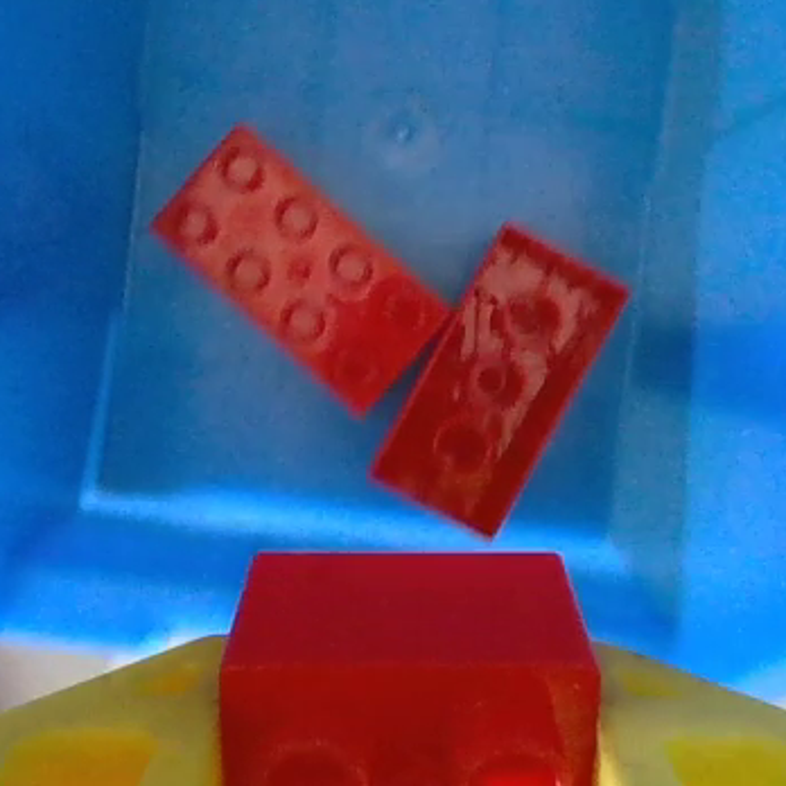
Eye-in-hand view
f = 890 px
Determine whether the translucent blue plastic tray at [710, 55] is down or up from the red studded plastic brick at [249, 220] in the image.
up
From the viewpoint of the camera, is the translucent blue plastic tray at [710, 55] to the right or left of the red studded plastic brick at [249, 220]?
right
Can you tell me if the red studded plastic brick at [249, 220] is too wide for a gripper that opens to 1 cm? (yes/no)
yes
